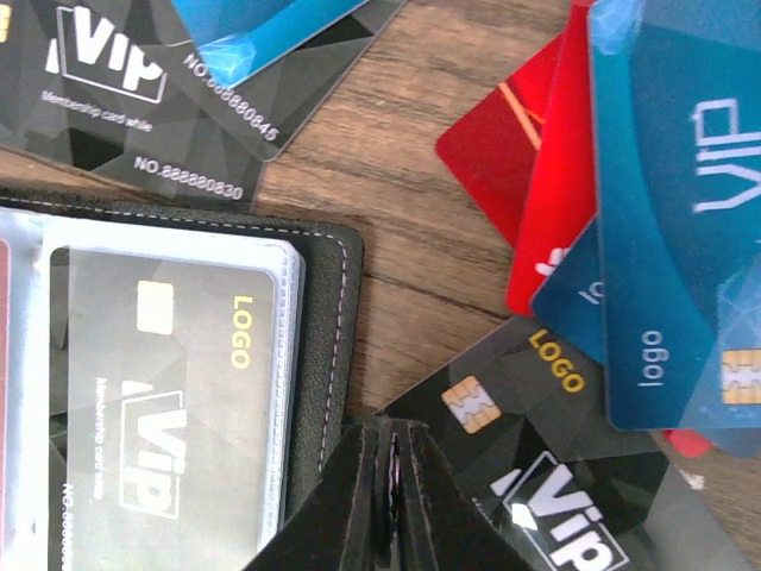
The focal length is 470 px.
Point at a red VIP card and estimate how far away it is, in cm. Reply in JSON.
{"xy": [488, 149], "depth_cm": 9.6}
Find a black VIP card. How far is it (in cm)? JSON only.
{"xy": [162, 411], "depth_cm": 10.1}
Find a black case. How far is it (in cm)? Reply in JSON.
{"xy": [328, 249], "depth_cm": 9.8}
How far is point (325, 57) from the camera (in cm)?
9.8
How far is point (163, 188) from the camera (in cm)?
10.7
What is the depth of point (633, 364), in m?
0.094
